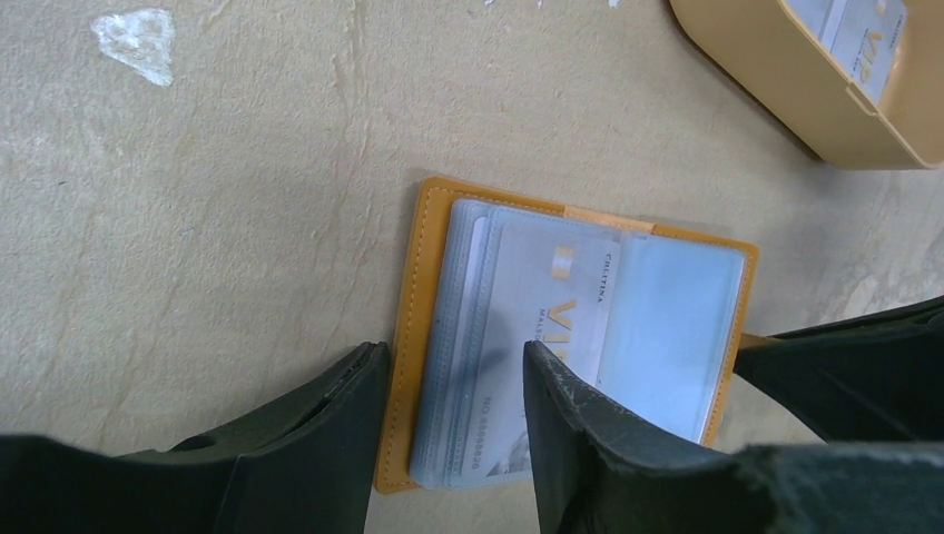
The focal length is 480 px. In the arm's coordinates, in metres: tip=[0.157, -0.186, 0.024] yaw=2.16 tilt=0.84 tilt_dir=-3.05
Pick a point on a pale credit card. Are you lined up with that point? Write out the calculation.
Pale credit card: at (556, 264)
Going straight down, the gripper lands at: (452, 351)
Offset right in the picture ~ 0.037 m
Offset up in the picture ~ 0.026 m
Picture right, in the arm's axes = (cos(yaw), sin(yaw)) = (cos(2.16), sin(2.16)) = (-0.556, 0.831)
Picture up, in the arm's axes = (-sin(yaw), cos(yaw)) = (-0.831, -0.556)
Move = offset right * picture right + offset up * picture up = 0.037 * (-0.556, 0.831) + 0.026 * (-0.831, -0.556) = (-0.042, 0.016) m
Target = tip + move = (0.157, -0.186) + (-0.042, 0.016) = (0.115, -0.170) m
Distance to move = sqrt((-0.042)**2 + 0.016**2) = 0.045 m
Lined up (within 0.02 m)? 0.045 >= 0.02, so no
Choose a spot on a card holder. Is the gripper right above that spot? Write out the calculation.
Card holder: at (450, 275)
Going straight down, the gripper lands at: (452, 351)
Offset right in the picture ~ 0.000 m
Offset up in the picture ~ 0.024 m
Picture right, in the arm's axes = (cos(yaw), sin(yaw)) = (cos(2.16), sin(2.16)) = (-0.556, 0.831)
Picture up, in the arm's axes = (-sin(yaw), cos(yaw)) = (-0.831, -0.556)
Move = offset right * picture right + offset up * picture up = 0.000 * (-0.556, 0.831) + 0.024 * (-0.831, -0.556) = (-0.020, -0.013) m
Target = tip + move = (0.157, -0.186) + (-0.020, -0.013) = (0.137, -0.199) m
Distance to move = sqrt((-0.020)**2 + (-0.013)**2) = 0.024 m
Lined up (within 0.02 m)? 0.024 >= 0.02, so no
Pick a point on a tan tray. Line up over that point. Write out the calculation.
Tan tray: at (748, 32)
Going straight down, the gripper lands at: (452, 351)
Offset right in the picture ~ 0.108 m
Offset up in the picture ~ 0.108 m
Picture right, in the arm's axes = (cos(yaw), sin(yaw)) = (cos(2.16), sin(2.16)) = (-0.556, 0.831)
Picture up, in the arm's axes = (-sin(yaw), cos(yaw)) = (-0.831, -0.556)
Move = offset right * picture right + offset up * picture up = 0.108 * (-0.556, 0.831) + 0.108 * (-0.831, -0.556) = (-0.150, 0.030) m
Target = tip + move = (0.157, -0.186) + (-0.150, 0.030) = (0.007, -0.156) m
Distance to move = sqrt((-0.150)**2 + 0.030**2) = 0.153 m
Lined up before moving (within 0.02 m)? 0.153 >= 0.02, so no
